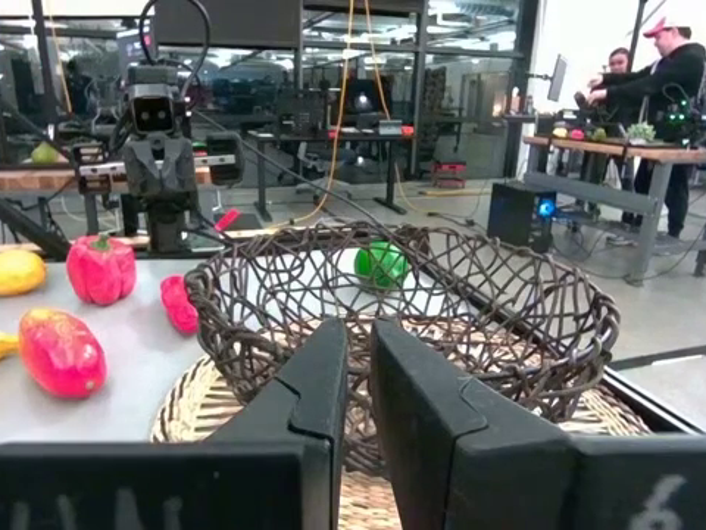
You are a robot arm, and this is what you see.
### Nearer to camera: the spot at pixel (505, 22), or the spot at pixel (596, 152)?
The spot at pixel (596, 152).

### Of the two, the table @ (634, 155) and the spot at pixel (471, 125), which one is farther back?
The spot at pixel (471, 125).

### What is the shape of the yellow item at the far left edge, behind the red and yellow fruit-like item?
It has a rounded, oval shape.

### Are the camera and the spot at pixel (240, 162) less than 0.8ft apart? Answer yes or no.
No.

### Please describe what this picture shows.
The picture shows a dark open-weave basket on a woven mat in front of black gripper fingers, with colourful produce-like items on the table to the left and a robotics workspace with people in the background.

### what is distance of the spot at pixel (180, 84) to the camera
Give it in feet.
2.0ft.

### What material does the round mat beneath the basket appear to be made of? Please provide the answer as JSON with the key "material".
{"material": "woven straw or a similar plant fibre"}

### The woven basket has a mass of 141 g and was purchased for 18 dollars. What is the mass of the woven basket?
141 g

